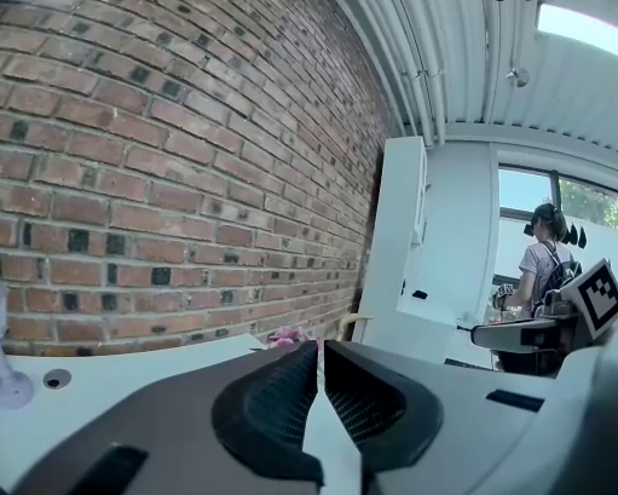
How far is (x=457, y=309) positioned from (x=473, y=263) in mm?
530

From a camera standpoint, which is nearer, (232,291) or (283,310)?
(232,291)

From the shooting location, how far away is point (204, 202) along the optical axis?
16.01 inches

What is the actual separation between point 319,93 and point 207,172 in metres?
0.619

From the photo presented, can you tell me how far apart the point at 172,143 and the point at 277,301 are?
0.573 metres

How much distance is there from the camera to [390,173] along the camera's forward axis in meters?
1.142

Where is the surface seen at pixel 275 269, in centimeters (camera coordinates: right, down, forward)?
(-11.7, 7.5, 62.0)

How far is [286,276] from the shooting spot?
2.197 ft

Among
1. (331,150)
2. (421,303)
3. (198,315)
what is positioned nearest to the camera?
(198,315)

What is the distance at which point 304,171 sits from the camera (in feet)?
2.170

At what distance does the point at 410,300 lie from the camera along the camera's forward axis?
1390mm

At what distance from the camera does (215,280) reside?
456mm

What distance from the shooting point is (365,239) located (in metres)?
1.256

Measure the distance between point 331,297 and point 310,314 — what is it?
0.636 ft

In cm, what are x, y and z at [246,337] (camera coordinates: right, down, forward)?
(-19.1, 26.9, 50.5)

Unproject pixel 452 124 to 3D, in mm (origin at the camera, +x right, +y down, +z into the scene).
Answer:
(1841, -1614, 1695)

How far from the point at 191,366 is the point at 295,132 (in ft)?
2.485

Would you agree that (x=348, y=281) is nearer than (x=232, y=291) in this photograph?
No

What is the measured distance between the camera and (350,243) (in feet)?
3.486

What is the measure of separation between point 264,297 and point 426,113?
209.3 centimetres

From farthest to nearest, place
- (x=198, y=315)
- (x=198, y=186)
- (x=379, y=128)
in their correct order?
(x=379, y=128) > (x=198, y=315) > (x=198, y=186)

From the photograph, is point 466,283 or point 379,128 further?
point 466,283

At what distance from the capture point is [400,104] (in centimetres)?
149.5
